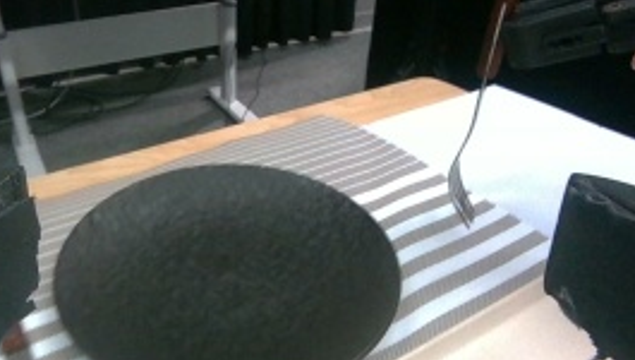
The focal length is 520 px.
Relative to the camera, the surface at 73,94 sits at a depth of 1.96 metres.
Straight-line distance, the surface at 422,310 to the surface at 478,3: 1.30 metres.
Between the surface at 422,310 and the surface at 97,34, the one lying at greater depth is the surface at 97,34.
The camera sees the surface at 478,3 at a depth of 1.45 metres.
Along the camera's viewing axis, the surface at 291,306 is 0.31 metres out.
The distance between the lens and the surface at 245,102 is 2.03 metres.
